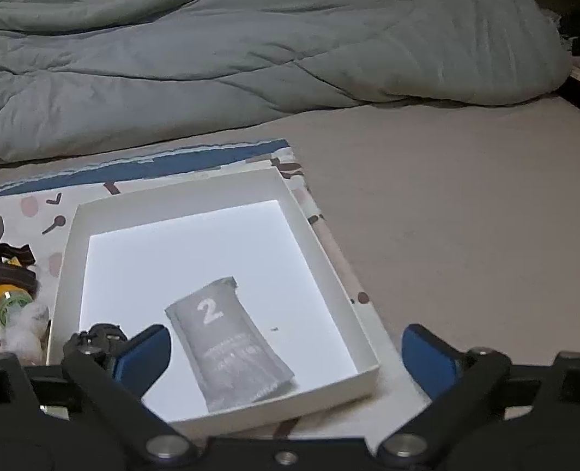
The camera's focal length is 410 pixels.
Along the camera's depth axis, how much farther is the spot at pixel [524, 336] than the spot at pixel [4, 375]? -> about 31.0 cm
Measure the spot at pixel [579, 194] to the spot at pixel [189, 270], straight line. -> about 64.7 cm
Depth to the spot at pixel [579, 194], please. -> about 58.1 cm
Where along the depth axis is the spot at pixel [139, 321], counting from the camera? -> about 38.7 cm
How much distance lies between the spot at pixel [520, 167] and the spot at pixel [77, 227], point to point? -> about 71.4 cm
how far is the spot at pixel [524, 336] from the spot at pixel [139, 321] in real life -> about 40.7 cm
